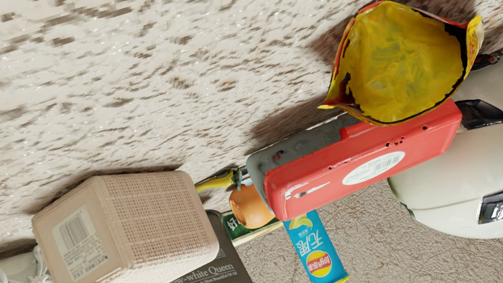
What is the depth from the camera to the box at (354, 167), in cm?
47.7
